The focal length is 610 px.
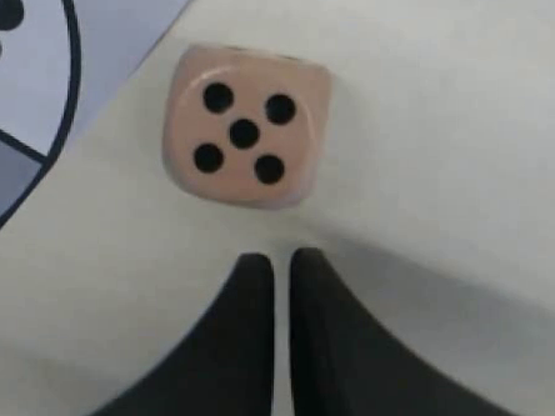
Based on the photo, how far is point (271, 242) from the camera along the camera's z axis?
14.5 cm

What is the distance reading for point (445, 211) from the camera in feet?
0.468

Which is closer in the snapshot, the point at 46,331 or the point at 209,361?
the point at 209,361

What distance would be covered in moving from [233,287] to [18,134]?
7.2 cm

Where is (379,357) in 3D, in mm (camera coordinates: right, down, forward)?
(13, 18, 79)

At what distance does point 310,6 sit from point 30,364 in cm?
10.9

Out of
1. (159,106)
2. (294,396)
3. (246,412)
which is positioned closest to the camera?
(246,412)

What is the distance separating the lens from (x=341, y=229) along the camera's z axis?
0.473 ft

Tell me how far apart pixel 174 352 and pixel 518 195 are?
0.304 ft

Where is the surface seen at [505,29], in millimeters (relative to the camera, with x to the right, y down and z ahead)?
(49, -38, 132)

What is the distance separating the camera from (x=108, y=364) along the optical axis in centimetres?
15.4

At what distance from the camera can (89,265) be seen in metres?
0.147

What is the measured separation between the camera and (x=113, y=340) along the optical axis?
15.2 centimetres

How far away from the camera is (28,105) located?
0.452 feet

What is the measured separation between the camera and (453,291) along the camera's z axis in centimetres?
14.8

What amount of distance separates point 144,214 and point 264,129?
0.047 metres

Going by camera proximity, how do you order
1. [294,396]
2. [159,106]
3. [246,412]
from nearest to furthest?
[246,412] < [294,396] < [159,106]

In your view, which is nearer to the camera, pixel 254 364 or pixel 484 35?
pixel 254 364

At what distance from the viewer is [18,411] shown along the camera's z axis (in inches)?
6.21

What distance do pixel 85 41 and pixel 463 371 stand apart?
0.382 ft

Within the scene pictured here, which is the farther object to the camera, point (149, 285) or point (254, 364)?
point (149, 285)

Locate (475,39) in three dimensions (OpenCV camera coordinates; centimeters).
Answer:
(4.3, -3.7, 13.3)

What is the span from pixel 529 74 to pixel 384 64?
3.1cm
